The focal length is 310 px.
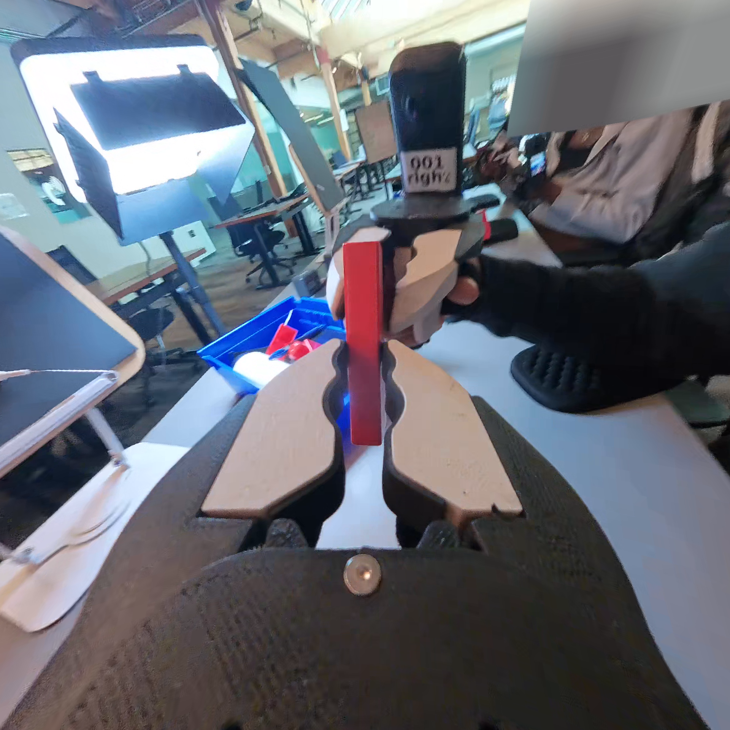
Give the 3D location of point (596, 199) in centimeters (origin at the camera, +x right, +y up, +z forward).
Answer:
(65.8, 46.9, 87.0)

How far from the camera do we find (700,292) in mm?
277

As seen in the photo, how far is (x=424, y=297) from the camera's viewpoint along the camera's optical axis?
15.4cm

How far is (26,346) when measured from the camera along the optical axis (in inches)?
13.48

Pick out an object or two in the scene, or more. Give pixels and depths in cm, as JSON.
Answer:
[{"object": "grey table", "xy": [592, 494], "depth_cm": 28.6}, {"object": "long red block", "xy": [363, 308], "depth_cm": 12.6}, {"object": "blue bin", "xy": [253, 340], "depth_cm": 58.8}]

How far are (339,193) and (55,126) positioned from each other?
93.8 centimetres

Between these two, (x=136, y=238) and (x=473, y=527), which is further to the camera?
(x=136, y=238)

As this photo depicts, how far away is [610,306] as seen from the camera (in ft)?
0.98

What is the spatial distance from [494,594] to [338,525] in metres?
0.31

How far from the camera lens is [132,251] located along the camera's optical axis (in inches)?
179.88

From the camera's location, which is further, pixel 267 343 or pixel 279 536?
pixel 267 343

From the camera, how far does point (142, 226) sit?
57.3 centimetres

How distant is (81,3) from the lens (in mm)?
3641

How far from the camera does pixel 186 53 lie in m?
0.38

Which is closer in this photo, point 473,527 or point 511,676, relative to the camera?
point 511,676

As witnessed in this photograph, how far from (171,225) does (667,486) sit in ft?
2.71

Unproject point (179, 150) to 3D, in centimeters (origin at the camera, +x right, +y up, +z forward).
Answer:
(-30.9, 35.7, 51.0)

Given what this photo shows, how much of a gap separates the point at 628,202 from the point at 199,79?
1.03m
